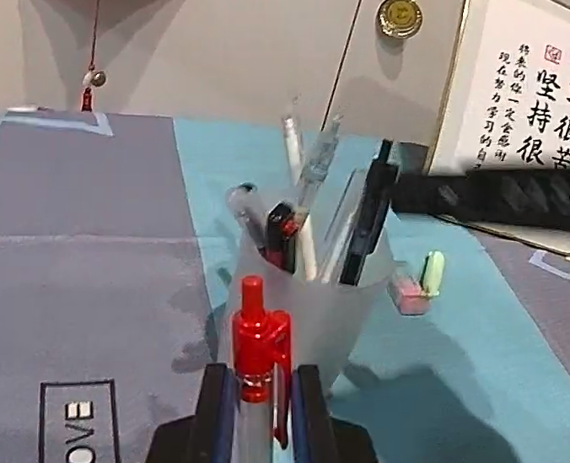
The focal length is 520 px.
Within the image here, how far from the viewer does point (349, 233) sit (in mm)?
249

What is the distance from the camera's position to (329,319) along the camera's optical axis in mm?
221

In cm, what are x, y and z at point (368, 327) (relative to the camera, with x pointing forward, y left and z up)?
(33.1, -5.4, -6.2)

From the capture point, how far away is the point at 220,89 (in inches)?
27.86

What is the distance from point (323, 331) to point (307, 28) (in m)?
0.554

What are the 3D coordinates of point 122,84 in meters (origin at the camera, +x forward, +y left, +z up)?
(0.669, 0.222, 0.204)

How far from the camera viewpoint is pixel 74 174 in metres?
0.384

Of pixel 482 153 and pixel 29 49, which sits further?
pixel 29 49

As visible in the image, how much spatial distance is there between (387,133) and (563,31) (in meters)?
0.401

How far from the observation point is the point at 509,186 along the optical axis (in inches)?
4.44

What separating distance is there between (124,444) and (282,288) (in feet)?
0.359

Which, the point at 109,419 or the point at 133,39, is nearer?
the point at 109,419

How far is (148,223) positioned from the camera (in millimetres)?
359

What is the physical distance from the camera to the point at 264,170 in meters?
0.456

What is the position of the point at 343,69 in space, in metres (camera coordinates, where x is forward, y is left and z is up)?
(0.725, -0.086, 0.236)

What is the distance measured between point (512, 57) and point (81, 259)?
40.5cm

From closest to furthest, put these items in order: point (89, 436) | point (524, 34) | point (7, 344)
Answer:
point (89, 436)
point (7, 344)
point (524, 34)

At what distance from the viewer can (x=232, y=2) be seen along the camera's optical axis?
630mm

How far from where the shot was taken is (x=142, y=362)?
26.6cm

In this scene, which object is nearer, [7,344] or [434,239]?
[7,344]

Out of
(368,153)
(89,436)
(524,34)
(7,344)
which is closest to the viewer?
(89,436)

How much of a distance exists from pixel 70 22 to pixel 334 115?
40.6cm

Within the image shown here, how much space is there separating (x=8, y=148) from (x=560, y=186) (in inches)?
16.45
